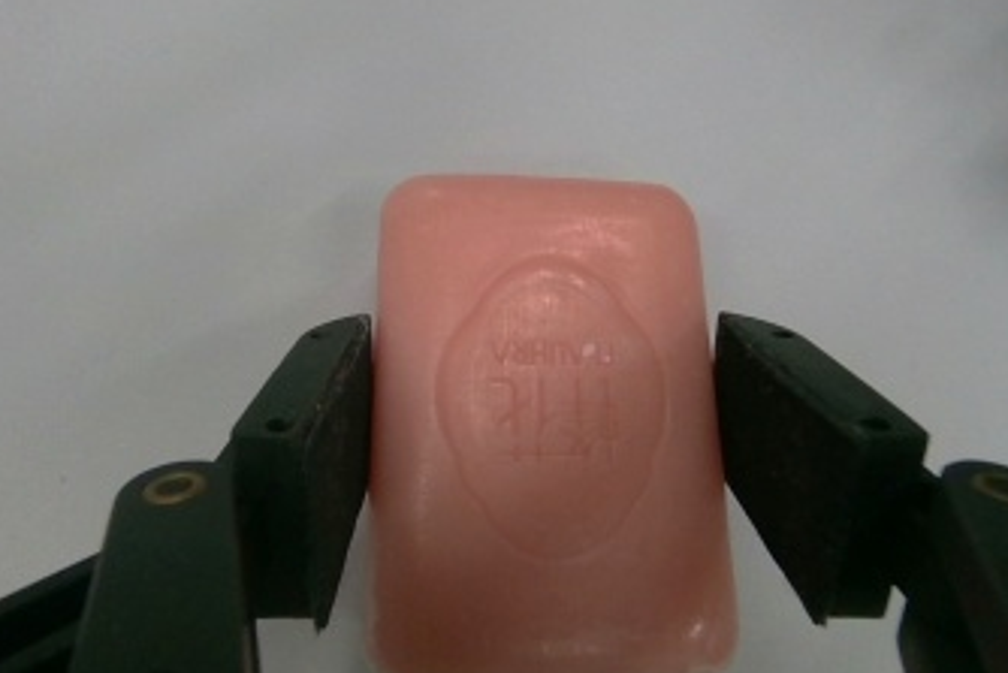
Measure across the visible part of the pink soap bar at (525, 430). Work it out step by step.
True size: about 4.5 cm
Opposite edges: (375, 430), (713, 430)
Size in pixels = 713 - 375 = 338 px
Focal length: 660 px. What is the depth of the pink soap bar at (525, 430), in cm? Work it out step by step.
Distance = focal length * true size / size in pixels = 660 * 4.5 / 338 = 8.8 cm
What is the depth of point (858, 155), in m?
0.145
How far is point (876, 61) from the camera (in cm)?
15.3
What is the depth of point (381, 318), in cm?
9.3
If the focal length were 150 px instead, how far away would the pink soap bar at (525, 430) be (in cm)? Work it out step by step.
Distance = focal length * true size / size in pixels = 150 * 4.5 / 338 = 2.0 cm
